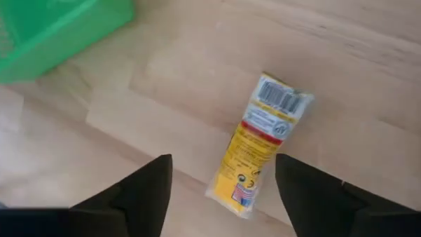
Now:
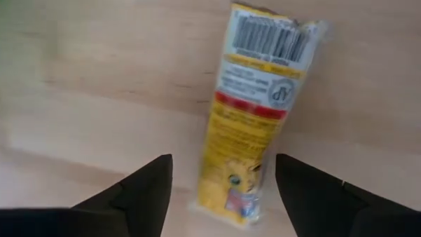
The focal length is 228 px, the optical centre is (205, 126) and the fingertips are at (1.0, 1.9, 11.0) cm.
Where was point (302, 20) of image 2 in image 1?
[300, 91]
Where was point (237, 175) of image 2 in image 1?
[244, 175]
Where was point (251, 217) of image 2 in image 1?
[247, 206]
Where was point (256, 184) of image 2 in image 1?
[255, 183]
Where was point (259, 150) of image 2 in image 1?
[261, 161]
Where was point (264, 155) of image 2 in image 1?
[264, 165]
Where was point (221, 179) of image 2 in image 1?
[232, 176]
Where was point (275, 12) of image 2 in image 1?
[285, 83]
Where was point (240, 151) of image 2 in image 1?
[249, 159]
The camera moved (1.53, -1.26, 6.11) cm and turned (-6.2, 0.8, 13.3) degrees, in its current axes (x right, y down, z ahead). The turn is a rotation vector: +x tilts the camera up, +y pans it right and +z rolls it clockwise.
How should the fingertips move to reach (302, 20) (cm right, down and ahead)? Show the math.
In image 1: (300, 91)
Lens distortion: small
Corrected for the turn = (300, 91) rotated by (6.2, -0.8, -13.3) degrees = (285, 44)
Disparity in y = 44 − 20 = 24 px
Pixels from centre = 44 − 126 = -82 px
Depth = (focal length × move down − pixels from centre × move ahead) ÷ disparity = (228 × (-1.26) − (-82) × 6.11) ÷ 24 = (-287.28 − (-501.02)) ÷ 24 = 213.74 ÷ 24 = 8.9 cm
Right of the camera = (x − centre x) × depth ÷ focal length = (302 − 205) × 8.9 ÷ 228 = 3.8 cm
Down from the camera = (y − centre y) × depth ÷ focal length = (20 − 126) × 8.9 ÷ 228 = -4.1 cm
From the fingertips = (right, down, depth) − fingertips = (3.8, -4.1, 8.9) − (1.0, 1.9, 11.0) = (2.8, -6.0, -2.1) cm
Would the fingertips close on that exact spot? no
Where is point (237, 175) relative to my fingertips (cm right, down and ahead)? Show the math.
In image 1: (244, 175)
Lens distortion: small
Corrected for the turn = (244, 175) rotated by (6.2, -0.8, -13.3) degrees = (247, 140)
Disparity in y = 140 − 175 = -35 px
Pixels from centre = 140 − 126 = 14 px
Depth = (focal length × move down − pixels from centre × move ahead) ÷ disparity = (228 × (-1.26) − 14 × 6.11) ÷ (-35) = (-287.28 − 85.54) ÷ (-35) = -372.82 ÷ (-35) = 10.7 cm
Right of the camera = (x − centre x) × depth ÷ focal length = (237 − 205) × 10.7 ÷ 228 = 1.5 cm
Down from the camera = (y − centre y) × depth ÷ focal length = (175 − 126) × 10.7 ÷ 228 = 2.3 cm
From the fingertips = (right, down, depth) − fingertips = (1.5, 2.3, 10.7) − (1.0, 1.9, 11.0) = (0.5, 0.4, -0.3) cm
Would the fingertips close on that exact spot? yes
